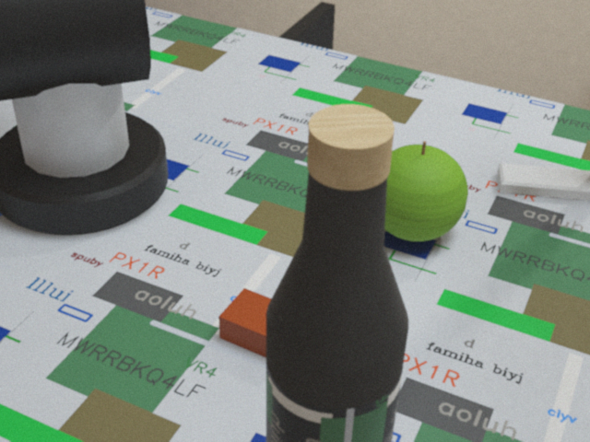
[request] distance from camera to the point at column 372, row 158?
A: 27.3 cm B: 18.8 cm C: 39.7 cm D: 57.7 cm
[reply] A
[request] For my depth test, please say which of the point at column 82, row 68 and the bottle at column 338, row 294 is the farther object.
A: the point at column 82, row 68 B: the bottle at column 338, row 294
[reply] A
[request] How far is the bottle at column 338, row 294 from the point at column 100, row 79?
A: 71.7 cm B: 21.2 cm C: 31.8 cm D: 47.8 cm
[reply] C
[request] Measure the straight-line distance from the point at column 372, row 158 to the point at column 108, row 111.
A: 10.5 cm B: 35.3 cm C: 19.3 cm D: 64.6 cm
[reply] B
